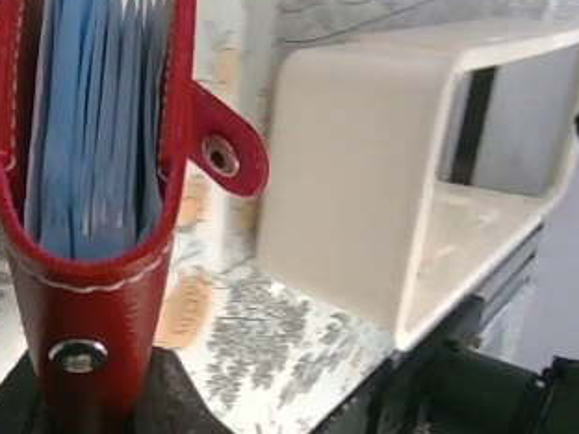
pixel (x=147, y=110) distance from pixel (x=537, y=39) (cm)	26.1
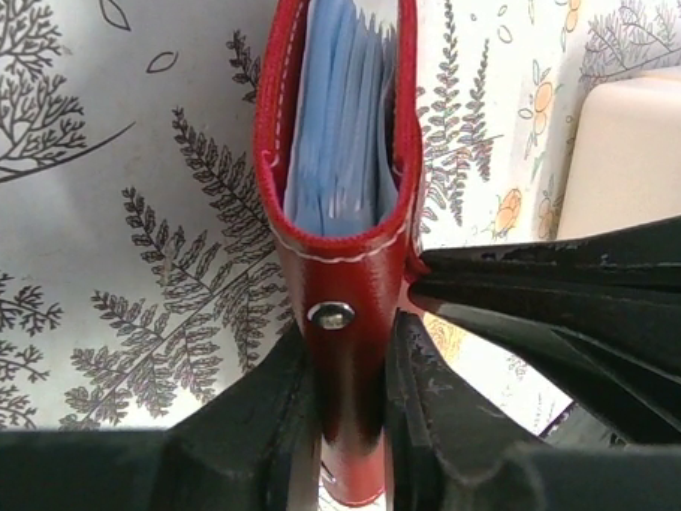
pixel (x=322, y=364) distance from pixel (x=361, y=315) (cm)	1.6
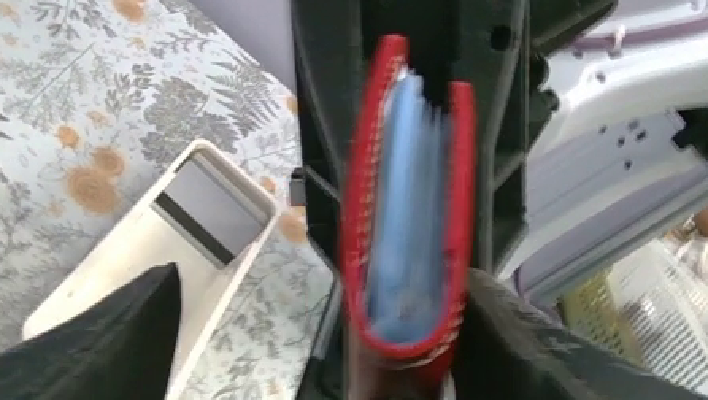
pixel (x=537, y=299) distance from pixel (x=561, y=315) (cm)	10.4
